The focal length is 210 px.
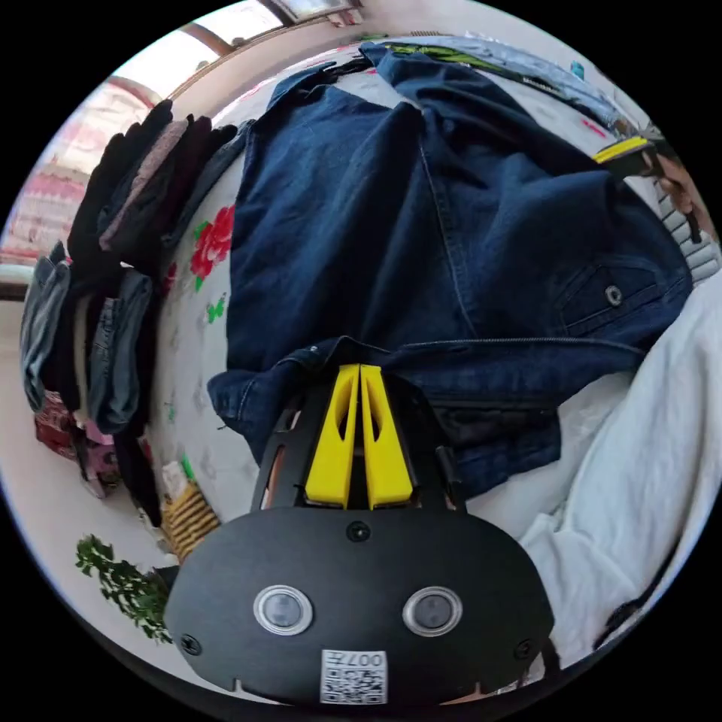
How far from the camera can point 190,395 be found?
344mm

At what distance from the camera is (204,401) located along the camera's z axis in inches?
12.73

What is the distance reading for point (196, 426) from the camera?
337mm
